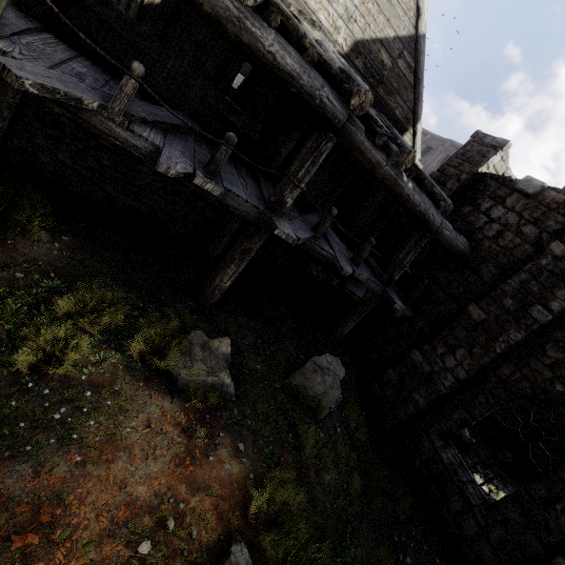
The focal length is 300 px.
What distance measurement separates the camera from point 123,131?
4395 mm

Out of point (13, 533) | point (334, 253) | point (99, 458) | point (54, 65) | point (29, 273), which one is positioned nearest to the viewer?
point (13, 533)

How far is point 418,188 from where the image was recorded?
7.17 m

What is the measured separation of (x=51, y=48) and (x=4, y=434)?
5.35 metres

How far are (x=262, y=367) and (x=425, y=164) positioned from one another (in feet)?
77.2

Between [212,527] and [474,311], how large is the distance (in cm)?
767

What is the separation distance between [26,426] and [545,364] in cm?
945

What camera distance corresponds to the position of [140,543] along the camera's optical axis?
318 cm

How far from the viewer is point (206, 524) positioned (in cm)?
363

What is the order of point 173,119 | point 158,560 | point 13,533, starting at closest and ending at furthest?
point 13,533
point 158,560
point 173,119

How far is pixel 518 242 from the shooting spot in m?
8.21

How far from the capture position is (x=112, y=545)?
9.96 feet

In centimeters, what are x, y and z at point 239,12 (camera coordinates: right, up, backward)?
(-59, 371, -416)

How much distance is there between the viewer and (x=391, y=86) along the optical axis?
7645 millimetres

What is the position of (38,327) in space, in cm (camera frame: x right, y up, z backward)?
(-325, -59, -413)

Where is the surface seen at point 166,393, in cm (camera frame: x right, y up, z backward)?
(-173, -166, -459)

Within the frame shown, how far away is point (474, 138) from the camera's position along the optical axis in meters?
10.1

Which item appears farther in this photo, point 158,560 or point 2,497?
point 158,560

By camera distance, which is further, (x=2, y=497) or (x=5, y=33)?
(x=5, y=33)

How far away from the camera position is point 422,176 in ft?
23.1

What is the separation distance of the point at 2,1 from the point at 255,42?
2.97 meters

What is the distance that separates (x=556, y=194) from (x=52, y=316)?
11582 mm

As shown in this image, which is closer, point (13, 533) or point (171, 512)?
point (13, 533)
